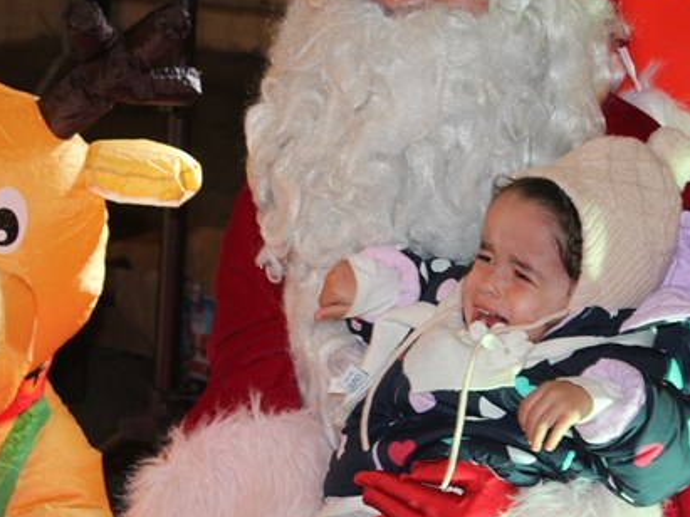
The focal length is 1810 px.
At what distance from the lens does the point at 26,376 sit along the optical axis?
8.14ft

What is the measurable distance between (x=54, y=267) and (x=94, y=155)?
0.17 m

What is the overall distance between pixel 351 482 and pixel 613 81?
2.07ft

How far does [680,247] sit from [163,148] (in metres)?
0.82

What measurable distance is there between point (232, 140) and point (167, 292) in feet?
8.23

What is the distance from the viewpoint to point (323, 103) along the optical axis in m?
2.33

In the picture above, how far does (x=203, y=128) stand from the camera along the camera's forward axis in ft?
21.1

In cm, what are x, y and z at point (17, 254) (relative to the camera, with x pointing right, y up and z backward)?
(-45, 1, -248)

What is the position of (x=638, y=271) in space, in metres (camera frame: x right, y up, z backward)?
(0.31, -0.01, -1.94)

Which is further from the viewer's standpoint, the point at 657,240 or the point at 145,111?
the point at 145,111

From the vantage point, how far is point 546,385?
187 centimetres

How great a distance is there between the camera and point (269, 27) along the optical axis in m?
2.77

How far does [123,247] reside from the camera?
5.07 metres

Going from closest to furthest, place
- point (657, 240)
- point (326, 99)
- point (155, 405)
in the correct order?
1. point (657, 240)
2. point (326, 99)
3. point (155, 405)

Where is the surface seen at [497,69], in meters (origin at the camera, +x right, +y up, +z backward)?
(0.19, 0.23, -2.26)

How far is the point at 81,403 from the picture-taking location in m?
4.44

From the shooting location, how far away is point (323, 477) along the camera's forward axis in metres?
2.26

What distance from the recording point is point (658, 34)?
2597 mm

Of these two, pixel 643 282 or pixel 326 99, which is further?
pixel 326 99

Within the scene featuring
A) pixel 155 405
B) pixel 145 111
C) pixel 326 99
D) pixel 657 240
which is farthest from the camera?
pixel 145 111

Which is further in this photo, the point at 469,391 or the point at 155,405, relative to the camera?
the point at 155,405

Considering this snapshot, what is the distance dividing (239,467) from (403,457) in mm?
262

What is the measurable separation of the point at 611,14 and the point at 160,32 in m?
0.60
